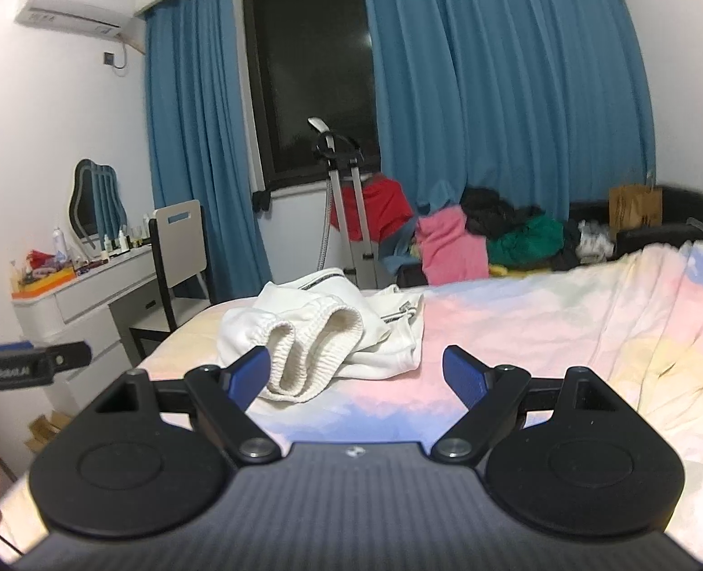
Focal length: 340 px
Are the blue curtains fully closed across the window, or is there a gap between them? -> The curtains are partly open, leaving a gap that shows the dark window.
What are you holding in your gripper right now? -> Nothing
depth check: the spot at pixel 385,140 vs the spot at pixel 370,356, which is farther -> I think the spot at pixel 385,140.
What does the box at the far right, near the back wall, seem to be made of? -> Brown cardboard
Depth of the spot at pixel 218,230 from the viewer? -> It's roughly 6.0 ft from the lens.
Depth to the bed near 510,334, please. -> Roughly 1.7 ft from the viewpoint.
